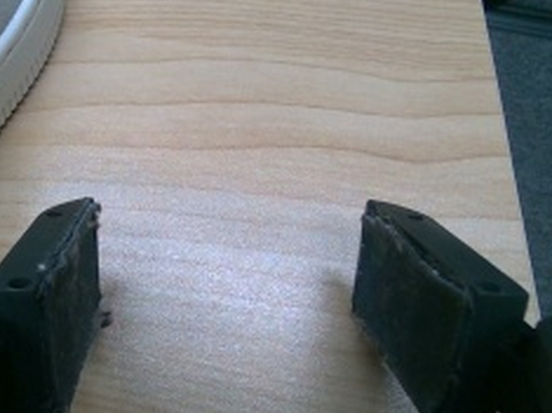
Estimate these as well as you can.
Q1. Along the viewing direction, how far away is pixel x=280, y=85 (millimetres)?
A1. 144 millimetres

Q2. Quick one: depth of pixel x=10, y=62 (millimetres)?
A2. 118 millimetres

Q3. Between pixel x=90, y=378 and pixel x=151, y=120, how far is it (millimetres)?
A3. 67 millimetres

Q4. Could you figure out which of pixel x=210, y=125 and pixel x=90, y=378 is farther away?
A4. pixel x=210, y=125

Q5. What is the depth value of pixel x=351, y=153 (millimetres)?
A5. 136 millimetres

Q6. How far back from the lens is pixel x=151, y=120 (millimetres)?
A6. 131 millimetres

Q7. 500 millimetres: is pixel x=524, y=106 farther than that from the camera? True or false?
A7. true

